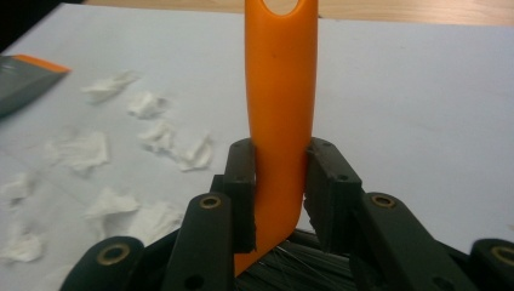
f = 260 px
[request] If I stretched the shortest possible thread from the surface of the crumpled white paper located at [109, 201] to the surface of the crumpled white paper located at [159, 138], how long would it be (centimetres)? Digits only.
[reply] 5
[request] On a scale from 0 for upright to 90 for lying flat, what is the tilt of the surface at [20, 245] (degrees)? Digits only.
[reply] 79
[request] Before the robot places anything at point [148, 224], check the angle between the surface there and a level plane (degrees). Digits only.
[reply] 3
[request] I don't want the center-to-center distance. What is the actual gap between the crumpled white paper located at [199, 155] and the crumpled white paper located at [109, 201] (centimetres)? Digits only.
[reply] 5
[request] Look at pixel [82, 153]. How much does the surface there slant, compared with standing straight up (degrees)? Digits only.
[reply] 86
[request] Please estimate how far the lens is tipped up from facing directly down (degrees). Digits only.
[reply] 36
